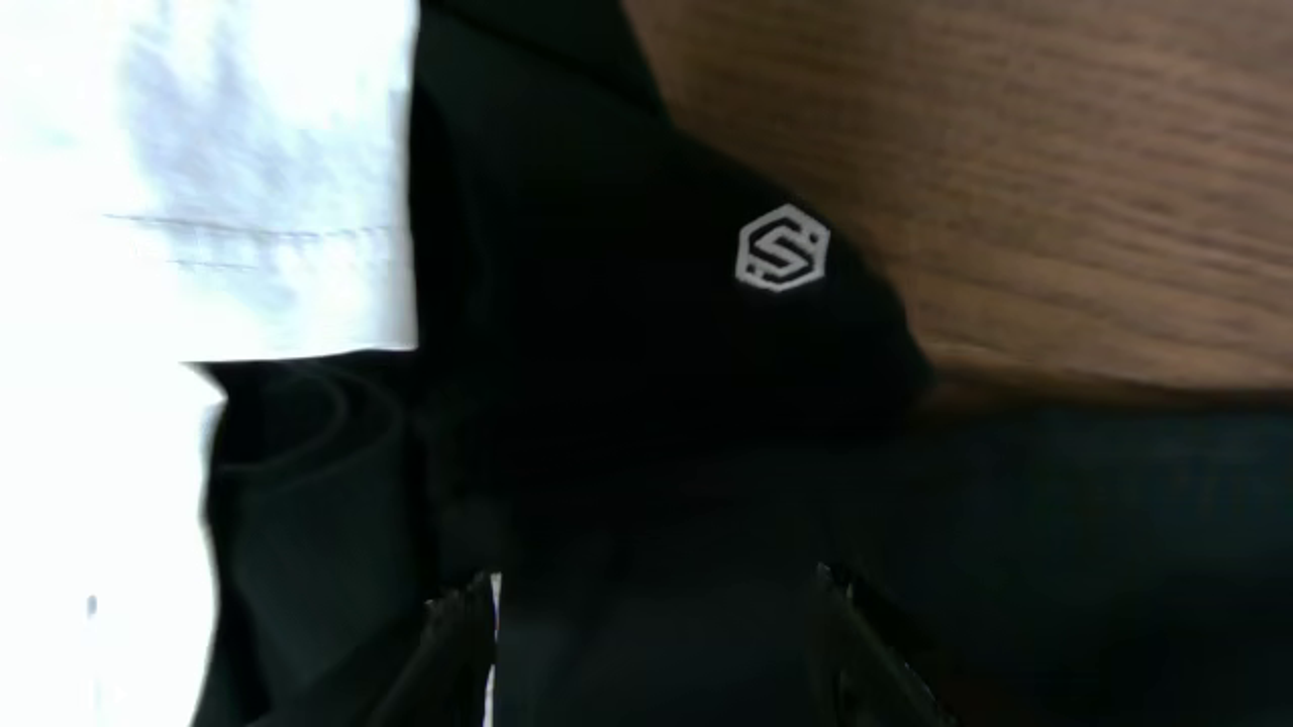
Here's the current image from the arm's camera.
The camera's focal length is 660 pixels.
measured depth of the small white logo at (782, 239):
13.3 centimetres
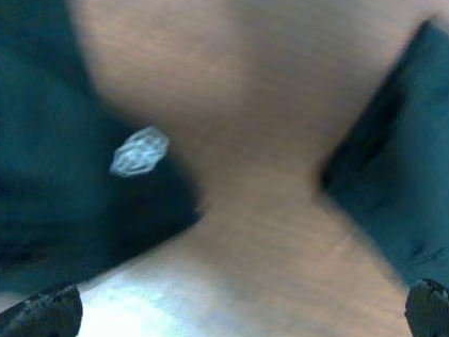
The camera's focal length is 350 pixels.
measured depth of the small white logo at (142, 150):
15.7 centimetres
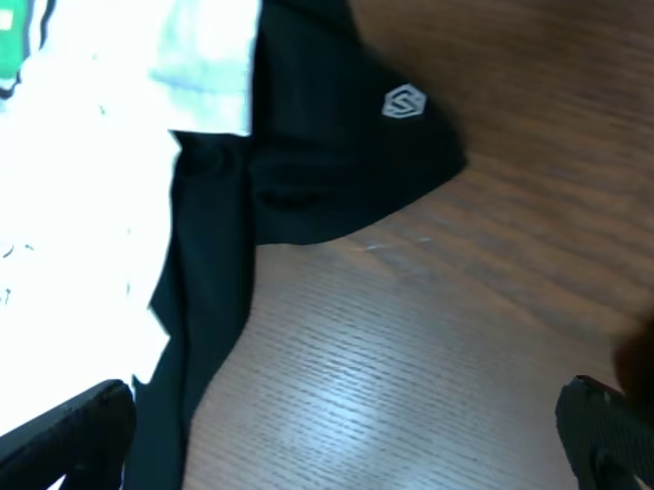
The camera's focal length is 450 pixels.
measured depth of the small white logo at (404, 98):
20.8 centimetres
